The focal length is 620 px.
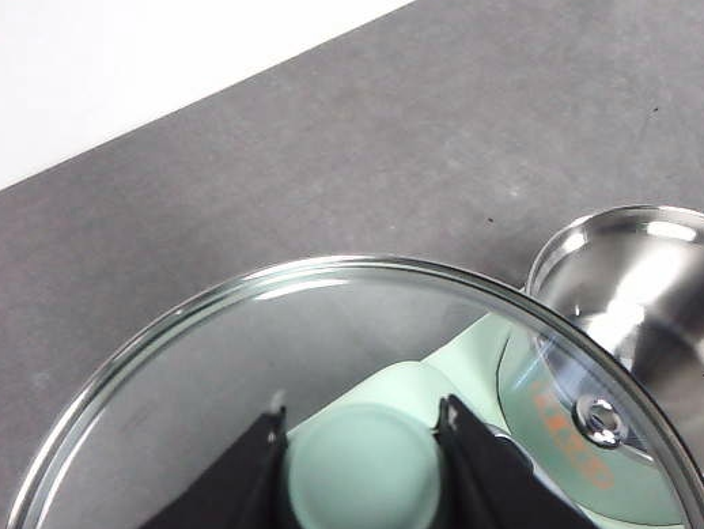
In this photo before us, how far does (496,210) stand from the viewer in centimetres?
53.6

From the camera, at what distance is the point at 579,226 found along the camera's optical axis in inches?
13.48

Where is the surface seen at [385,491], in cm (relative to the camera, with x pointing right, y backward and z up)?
(0.5, -9.8, -3.6)

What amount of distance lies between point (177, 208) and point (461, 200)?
0.249m

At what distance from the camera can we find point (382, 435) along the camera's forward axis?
104 mm

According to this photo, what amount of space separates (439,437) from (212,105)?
567 mm

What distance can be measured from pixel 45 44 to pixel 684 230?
18.60 inches

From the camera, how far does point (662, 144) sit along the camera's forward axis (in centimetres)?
57.6

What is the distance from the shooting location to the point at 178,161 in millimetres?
578

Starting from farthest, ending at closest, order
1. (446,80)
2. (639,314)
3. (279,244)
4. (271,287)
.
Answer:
(446,80), (279,244), (639,314), (271,287)

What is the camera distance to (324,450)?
3.99 inches

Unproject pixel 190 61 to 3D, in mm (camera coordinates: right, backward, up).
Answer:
(-150, -584, 189)

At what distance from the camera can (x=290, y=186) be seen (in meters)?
0.557

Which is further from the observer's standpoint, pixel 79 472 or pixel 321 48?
pixel 321 48

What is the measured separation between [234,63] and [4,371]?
1.141ft

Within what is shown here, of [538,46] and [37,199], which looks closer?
[37,199]

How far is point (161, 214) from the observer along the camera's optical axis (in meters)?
0.540
